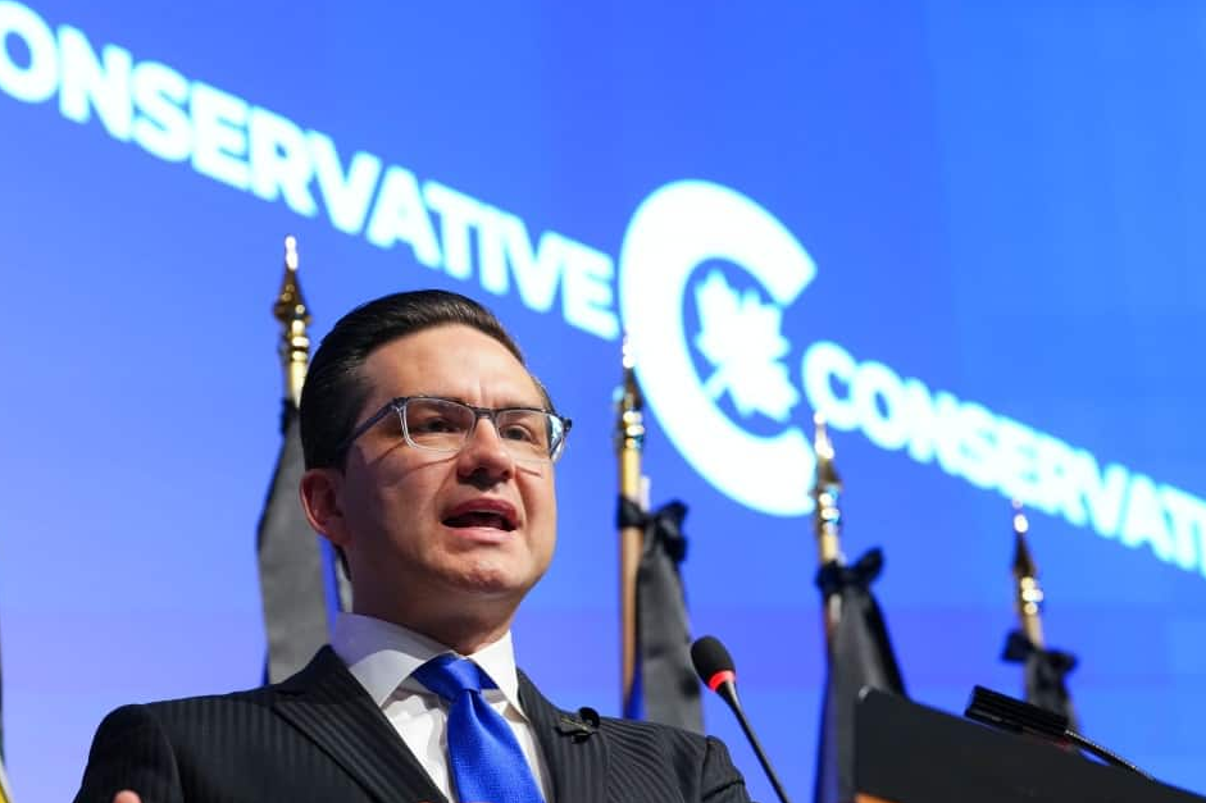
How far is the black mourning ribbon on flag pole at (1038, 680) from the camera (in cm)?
516.8
